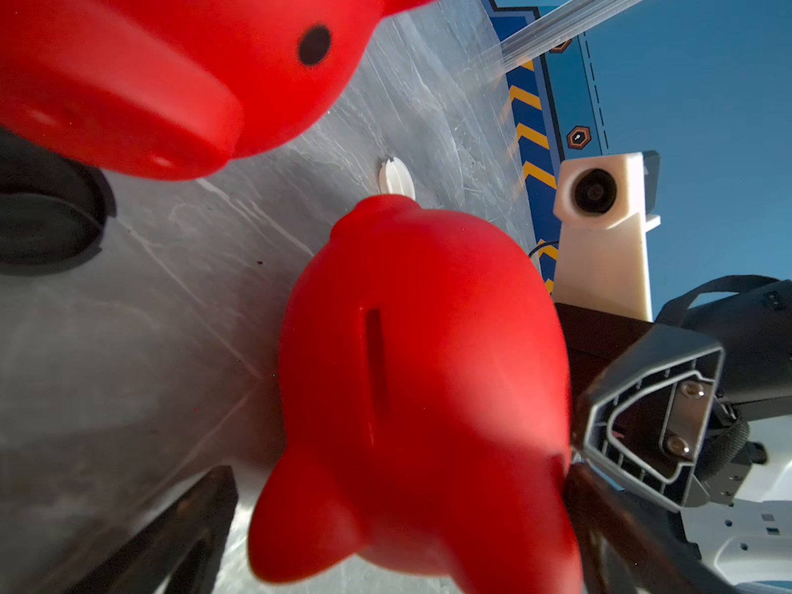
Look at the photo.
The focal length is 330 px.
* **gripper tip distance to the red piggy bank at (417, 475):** 1.3 cm.
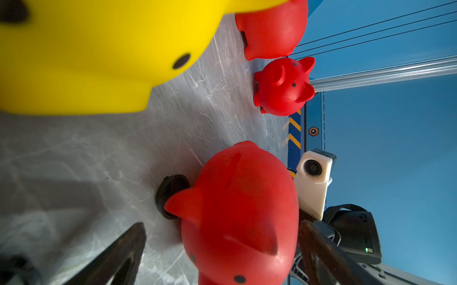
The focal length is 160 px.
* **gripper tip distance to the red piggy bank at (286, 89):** 25.9 cm.
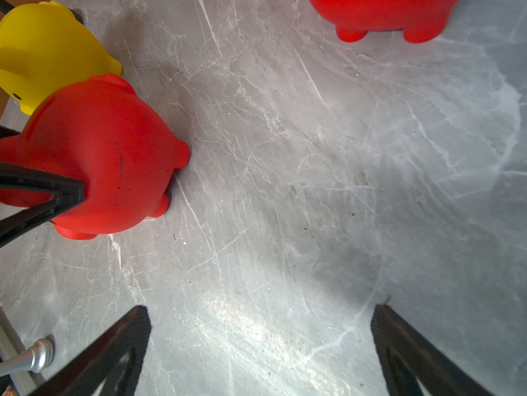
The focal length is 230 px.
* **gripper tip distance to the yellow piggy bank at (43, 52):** 32.1 cm.
